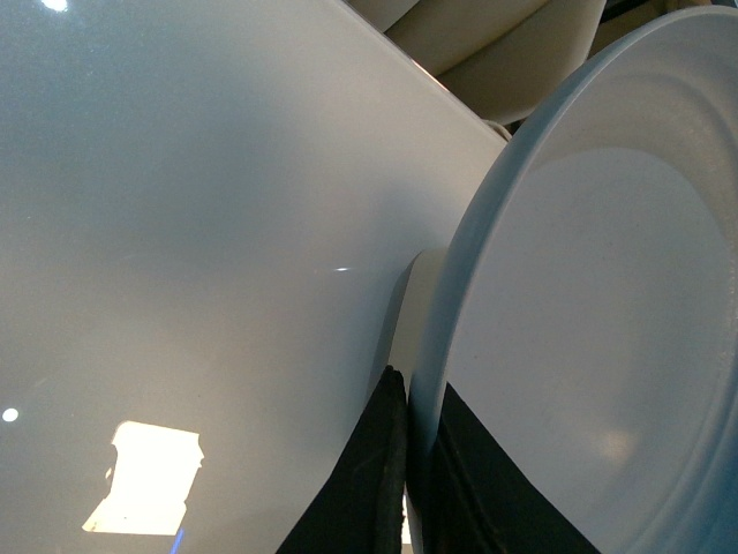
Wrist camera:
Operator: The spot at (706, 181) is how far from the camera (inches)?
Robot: 6.4
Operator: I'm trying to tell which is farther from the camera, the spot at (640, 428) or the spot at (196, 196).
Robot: spot at (196, 196)
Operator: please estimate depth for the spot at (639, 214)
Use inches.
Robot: 6.0
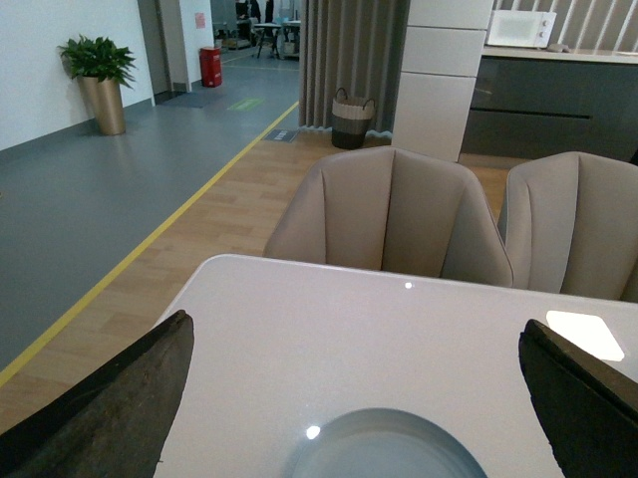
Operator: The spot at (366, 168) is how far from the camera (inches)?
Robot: 32.0
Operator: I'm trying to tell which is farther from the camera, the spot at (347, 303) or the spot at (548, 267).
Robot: spot at (548, 267)
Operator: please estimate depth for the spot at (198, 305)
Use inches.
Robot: 25.8
